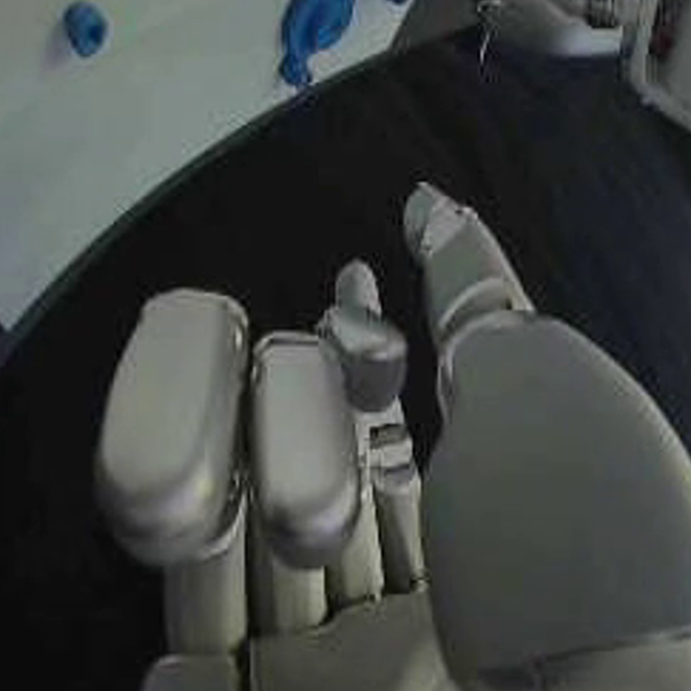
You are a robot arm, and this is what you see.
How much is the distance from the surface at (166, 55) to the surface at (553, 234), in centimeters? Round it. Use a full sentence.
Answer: The distance separating the surface at (166, 55) and the surface at (553, 234) is roughly 101 centimeters.
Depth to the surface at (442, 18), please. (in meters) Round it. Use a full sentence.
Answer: The camera sees the surface at (442, 18) at a depth of 0.40 meters.
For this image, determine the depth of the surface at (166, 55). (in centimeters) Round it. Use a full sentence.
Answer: The range from the camera to the surface at (166, 55) is 17 centimeters.
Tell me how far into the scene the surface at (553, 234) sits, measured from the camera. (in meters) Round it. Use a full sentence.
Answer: The z-distance from the camera to the surface at (553, 234) is 0.93 meters.
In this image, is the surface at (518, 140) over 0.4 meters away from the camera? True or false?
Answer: True
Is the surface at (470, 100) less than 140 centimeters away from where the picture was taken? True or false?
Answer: True
